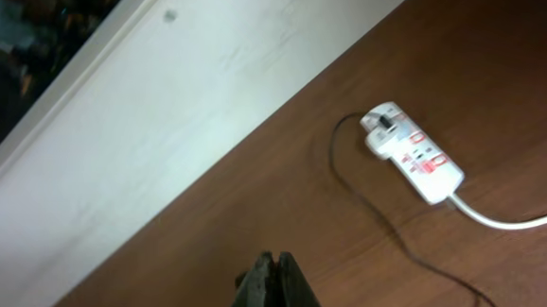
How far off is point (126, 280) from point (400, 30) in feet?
3.08

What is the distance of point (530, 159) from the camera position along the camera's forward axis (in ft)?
1.42

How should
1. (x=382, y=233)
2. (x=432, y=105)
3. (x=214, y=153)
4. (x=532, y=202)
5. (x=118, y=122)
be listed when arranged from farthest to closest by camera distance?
1. (x=214, y=153)
2. (x=118, y=122)
3. (x=432, y=105)
4. (x=382, y=233)
5. (x=532, y=202)

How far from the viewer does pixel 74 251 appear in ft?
2.86

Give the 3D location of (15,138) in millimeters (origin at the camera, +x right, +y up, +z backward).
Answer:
(-515, 30, -614)

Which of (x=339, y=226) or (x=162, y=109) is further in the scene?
(x=162, y=109)

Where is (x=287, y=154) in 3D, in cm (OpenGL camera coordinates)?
(3.1, -0.2, -70.0)

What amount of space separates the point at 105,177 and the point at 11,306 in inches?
23.89

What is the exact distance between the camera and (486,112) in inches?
19.29

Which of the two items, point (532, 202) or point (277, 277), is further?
point (532, 202)

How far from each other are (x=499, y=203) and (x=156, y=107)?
2.084 feet

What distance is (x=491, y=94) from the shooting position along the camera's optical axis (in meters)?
0.50

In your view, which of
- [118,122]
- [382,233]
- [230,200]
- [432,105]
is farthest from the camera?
[230,200]

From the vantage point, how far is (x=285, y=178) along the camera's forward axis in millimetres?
674

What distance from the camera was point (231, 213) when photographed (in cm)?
72.4

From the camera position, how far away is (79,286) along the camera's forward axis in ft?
3.19

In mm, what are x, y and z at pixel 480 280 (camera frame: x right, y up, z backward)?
(280, -172, -409)

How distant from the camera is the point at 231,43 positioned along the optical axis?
2.023 ft

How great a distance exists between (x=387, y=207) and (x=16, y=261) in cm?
94.9

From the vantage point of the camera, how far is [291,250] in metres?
0.59

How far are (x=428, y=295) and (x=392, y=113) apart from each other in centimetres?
30.0

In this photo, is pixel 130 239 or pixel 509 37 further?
pixel 130 239

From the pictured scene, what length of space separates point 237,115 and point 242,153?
0.331ft
